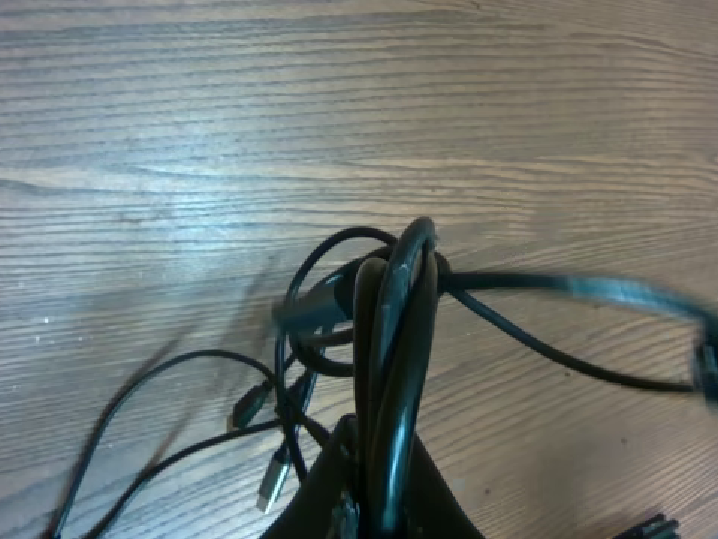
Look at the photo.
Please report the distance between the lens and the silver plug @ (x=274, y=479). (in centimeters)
31.6 cm
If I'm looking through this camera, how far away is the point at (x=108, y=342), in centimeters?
28.6 cm
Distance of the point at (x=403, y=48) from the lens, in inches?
14.4 in
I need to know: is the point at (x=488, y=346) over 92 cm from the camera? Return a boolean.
false
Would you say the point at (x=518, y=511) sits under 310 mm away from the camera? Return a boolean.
false
